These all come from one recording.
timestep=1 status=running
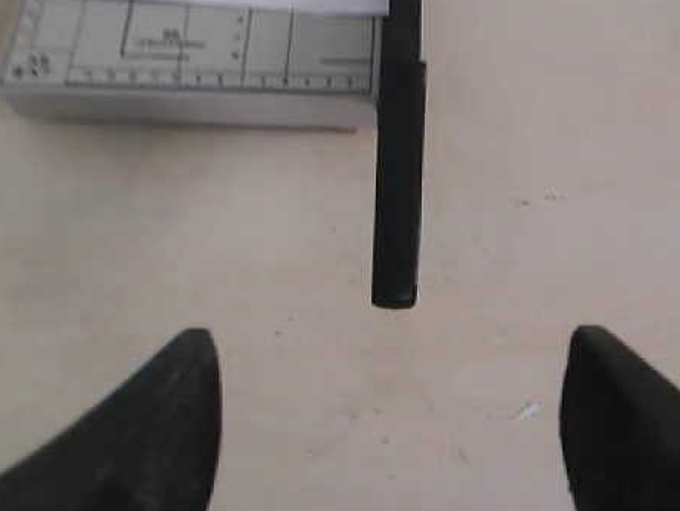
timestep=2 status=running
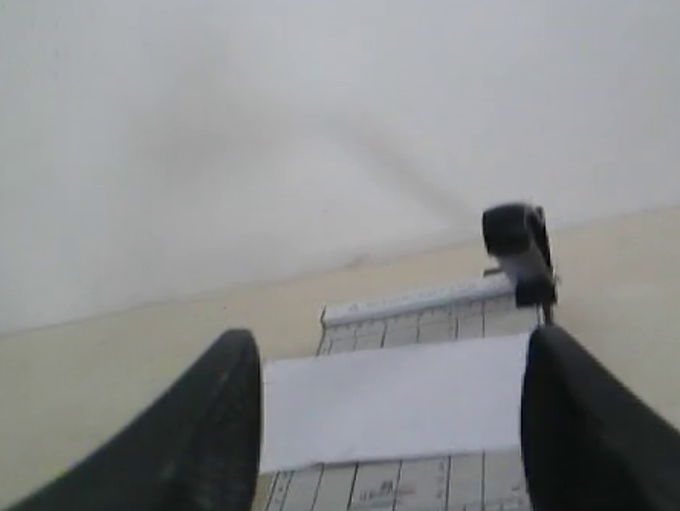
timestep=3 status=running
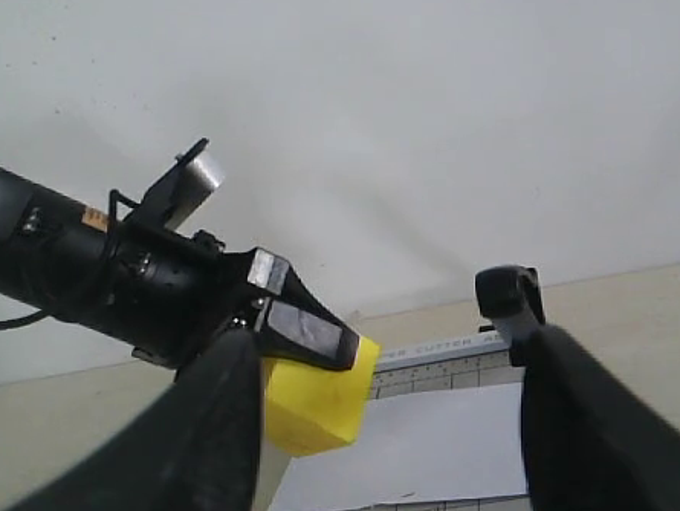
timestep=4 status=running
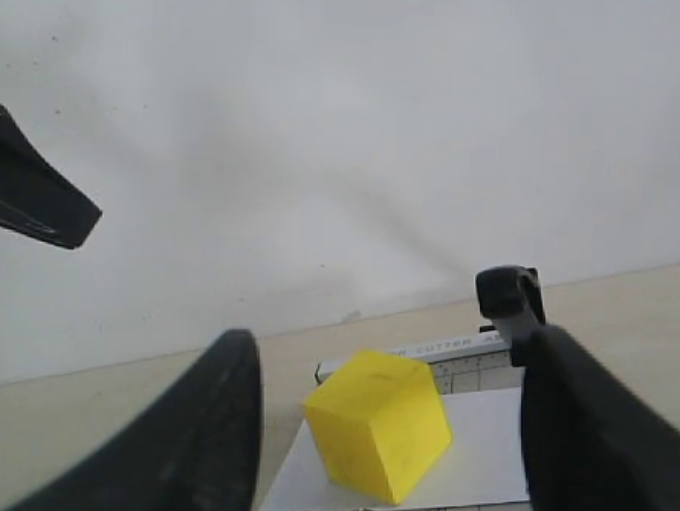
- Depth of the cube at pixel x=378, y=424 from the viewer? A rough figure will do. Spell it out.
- forty-six centimetres
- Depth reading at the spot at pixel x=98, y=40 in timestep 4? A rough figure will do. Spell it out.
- seventy centimetres
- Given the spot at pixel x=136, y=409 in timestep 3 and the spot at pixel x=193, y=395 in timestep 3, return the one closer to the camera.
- the spot at pixel x=193, y=395 in timestep 3
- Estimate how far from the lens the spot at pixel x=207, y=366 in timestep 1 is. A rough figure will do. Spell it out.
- eleven centimetres
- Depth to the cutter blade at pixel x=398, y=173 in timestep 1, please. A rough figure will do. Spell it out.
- twenty-nine centimetres
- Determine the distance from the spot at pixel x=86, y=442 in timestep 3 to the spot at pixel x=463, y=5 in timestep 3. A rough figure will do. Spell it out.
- fifty-two centimetres
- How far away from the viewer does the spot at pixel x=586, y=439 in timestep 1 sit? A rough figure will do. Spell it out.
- eleven centimetres
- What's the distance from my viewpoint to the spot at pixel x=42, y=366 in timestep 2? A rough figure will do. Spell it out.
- eighty-two centimetres
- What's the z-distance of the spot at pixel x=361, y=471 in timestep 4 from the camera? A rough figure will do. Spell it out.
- forty-eight centimetres
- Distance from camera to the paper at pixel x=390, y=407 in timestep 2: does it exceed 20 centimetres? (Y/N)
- Y
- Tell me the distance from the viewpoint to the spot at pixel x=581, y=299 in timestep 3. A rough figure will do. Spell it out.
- sixty-nine centimetres
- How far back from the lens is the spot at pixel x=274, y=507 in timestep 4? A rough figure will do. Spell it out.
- fifty-one centimetres
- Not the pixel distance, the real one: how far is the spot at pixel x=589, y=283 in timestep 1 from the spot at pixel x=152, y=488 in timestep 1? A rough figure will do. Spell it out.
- twenty-nine centimetres
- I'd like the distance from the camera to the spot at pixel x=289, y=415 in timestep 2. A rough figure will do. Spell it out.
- fifty-five centimetres
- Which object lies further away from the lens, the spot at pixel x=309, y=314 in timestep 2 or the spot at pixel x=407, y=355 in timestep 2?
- the spot at pixel x=309, y=314 in timestep 2
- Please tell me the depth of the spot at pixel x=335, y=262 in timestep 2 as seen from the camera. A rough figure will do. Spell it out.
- seventy-nine centimetres
